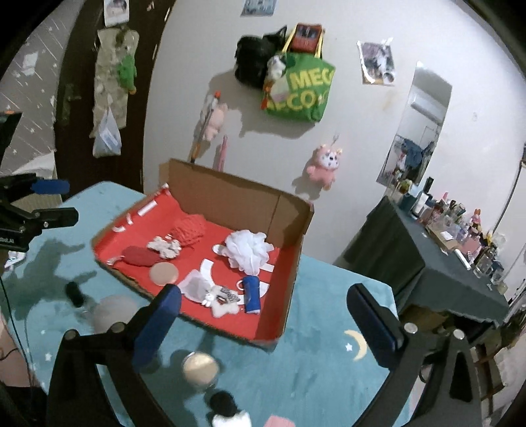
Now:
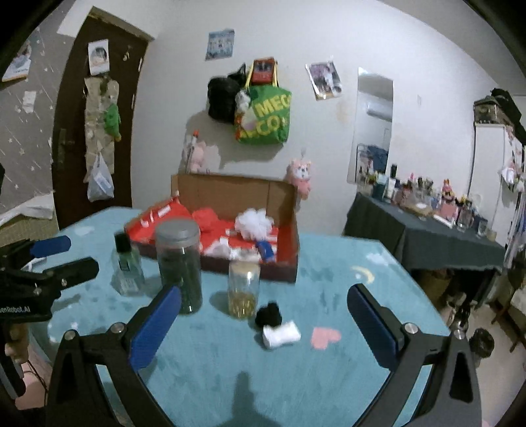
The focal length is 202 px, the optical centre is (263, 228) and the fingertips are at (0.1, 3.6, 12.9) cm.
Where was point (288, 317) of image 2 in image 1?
[245, 404]
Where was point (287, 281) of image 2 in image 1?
[264, 349]
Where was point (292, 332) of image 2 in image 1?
[243, 424]
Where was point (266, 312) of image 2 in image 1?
[220, 401]
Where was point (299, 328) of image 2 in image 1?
[253, 419]
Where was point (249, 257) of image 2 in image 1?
[228, 306]
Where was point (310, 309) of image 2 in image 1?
[276, 392]
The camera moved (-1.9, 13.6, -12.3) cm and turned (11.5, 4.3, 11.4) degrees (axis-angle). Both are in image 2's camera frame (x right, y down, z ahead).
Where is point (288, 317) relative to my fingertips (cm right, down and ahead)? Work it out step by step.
Match in image 1: (245, 404)
Lens distortion: too large to triangulate
Depth by eye ≈ 27.1 cm
Right of the camera ≈ 3.6 cm
Down from the camera ≈ 13.0 cm
From the fingertips = (right, down, depth) − fingertips = (3.6, 13.0, 27.1) − (0.1, 3.6, 12.9) = (3.5, 9.4, 14.2) cm
Would closing now pinch that exact spot? no
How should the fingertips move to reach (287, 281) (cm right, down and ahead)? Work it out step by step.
Match in image 1: (264, 349)
Lens distortion: too large to triangulate
Depth by eye ≈ 34.8 cm
Right of the camera ≈ 4.3 cm
Down from the camera ≈ 9.4 cm
From the fingertips = (right, down, depth) − fingertips = (4.3, 9.4, 34.8) − (0.1, 3.6, 12.9) = (4.2, 5.8, 21.9) cm
Would closing now pinch that exact spot? no
